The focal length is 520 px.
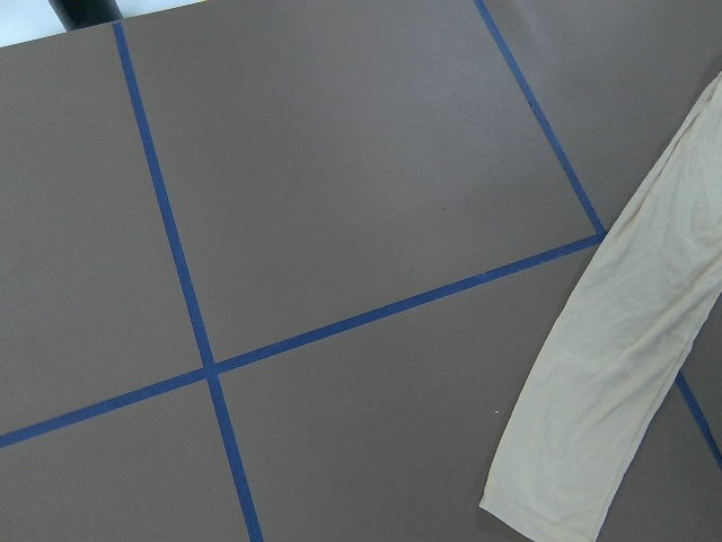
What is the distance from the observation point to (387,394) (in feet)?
1.52

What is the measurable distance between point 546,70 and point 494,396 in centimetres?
36.7

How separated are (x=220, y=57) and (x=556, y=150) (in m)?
0.37

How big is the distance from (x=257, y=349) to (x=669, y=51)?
0.57m

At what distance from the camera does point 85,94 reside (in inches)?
21.11

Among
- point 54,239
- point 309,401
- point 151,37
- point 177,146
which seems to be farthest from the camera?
point 151,37

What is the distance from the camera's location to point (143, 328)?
0.47 m

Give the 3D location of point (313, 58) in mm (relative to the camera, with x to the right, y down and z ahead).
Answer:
(-53, -234, 569)

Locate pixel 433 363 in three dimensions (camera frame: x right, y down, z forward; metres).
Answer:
(0.065, 0.080, 0.475)

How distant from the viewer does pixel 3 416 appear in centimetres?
43.7

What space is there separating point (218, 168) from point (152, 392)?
221 millimetres

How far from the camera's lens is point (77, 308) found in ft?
1.54

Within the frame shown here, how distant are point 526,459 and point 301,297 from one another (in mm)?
243

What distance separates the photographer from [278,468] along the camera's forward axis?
43.9 centimetres

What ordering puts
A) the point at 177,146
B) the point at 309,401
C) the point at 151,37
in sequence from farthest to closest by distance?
the point at 151,37 > the point at 177,146 > the point at 309,401

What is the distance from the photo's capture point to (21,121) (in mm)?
522

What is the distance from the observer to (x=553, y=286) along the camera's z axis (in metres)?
0.51

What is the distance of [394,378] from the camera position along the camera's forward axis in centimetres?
46.9

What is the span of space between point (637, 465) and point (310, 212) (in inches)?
14.72

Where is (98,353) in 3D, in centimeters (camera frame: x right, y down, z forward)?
(-22.9, 7.0, 45.8)

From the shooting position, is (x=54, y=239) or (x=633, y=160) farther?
(x=633, y=160)

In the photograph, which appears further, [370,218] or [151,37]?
[151,37]

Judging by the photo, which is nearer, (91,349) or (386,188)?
(91,349)
